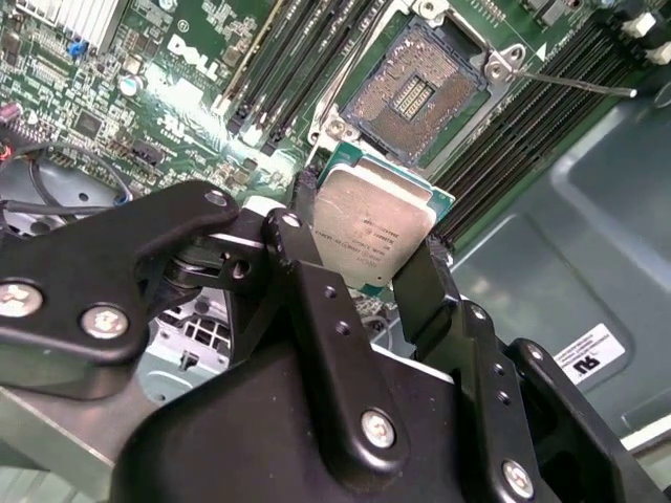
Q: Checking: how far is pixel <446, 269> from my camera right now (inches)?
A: 5.7 inches.
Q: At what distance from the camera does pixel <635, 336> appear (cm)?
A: 15.6 centimeters.
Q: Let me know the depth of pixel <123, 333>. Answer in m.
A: 0.063 meters.
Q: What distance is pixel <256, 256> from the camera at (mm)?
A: 109 millimeters.
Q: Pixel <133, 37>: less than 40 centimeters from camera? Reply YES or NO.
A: YES.
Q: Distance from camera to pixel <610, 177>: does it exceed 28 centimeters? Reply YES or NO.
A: NO.
